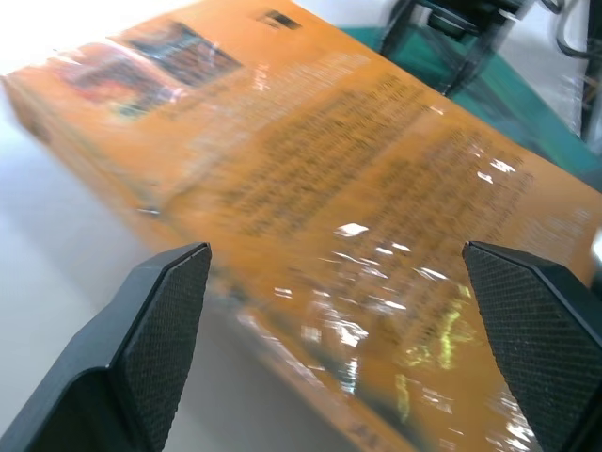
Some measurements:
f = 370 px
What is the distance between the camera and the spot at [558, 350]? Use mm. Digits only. 66
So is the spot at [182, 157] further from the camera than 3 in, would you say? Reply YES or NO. YES
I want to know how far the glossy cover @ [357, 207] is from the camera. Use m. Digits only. 0.14
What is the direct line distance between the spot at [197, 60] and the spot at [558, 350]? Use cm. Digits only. 17
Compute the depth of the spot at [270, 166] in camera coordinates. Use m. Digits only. 0.14
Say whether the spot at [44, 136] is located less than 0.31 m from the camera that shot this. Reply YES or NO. YES
